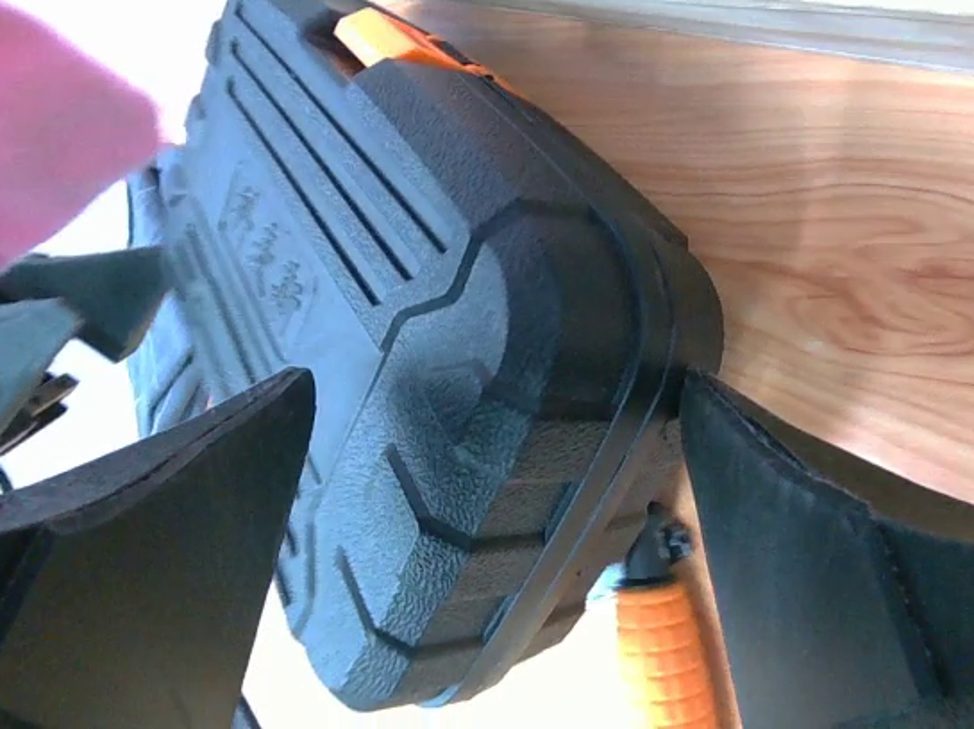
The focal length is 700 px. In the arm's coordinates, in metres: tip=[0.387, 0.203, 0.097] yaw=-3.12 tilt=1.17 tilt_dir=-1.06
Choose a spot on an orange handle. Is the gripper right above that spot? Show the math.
Orange handle: pixel (658, 635)
Spot straight below the gripper: (493, 386)
Offset right in the image ≈ -0.006 m (measured in the arm's xy plane; from this camera angle, the point appears right of the landing spot)
Offset up in the image ≈ -0.070 m
Image right, in the arm's axes = (cos(yaw), sin(yaw)) = (cos(-3.12), sin(-3.12)) = (-1.000, -0.022)
Image up, in the arm's axes = (-sin(yaw), cos(yaw)) = (0.022, -1.000)
Move = offset right × image right + offset up × image up = -0.006 × (-1.000, -0.022) + (-0.070) × (0.022, -1.000) = (0.004, 0.070) m
Goal = tip + move = (0.387, 0.203) + (0.004, 0.070) = (0.391, 0.273) m
Distance to move = √(0.004² + 0.070²) = 0.070 m
Lined up (within 0.02 m)? 0.070 ≥ 0.02, so no
